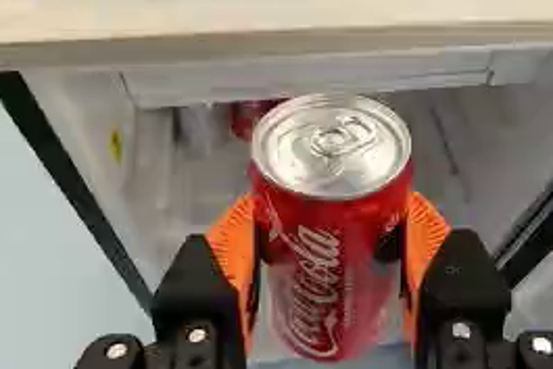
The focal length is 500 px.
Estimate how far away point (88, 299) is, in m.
0.94
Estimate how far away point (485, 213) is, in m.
0.65
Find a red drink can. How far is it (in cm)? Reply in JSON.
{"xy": [332, 155], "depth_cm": 13.8}
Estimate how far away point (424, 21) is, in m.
0.30
